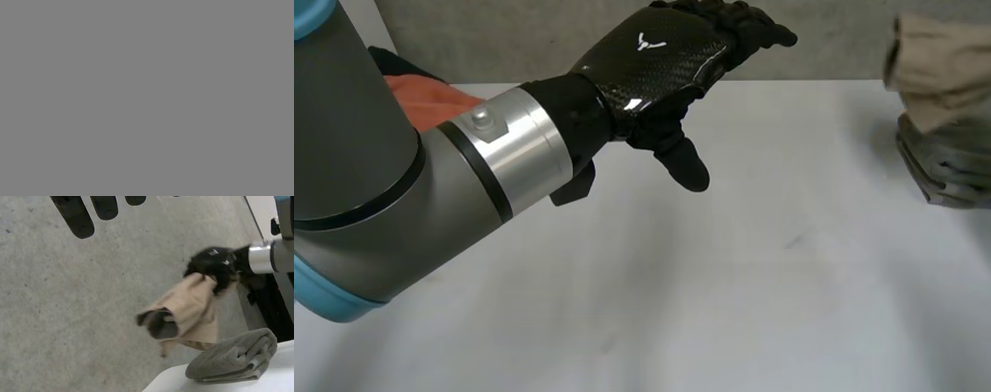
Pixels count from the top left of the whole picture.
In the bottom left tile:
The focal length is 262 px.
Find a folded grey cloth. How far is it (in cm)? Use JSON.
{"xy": [235, 357], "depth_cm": 60.4}
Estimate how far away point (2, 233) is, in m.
0.668
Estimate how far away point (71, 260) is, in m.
0.805
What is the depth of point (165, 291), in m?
1.132
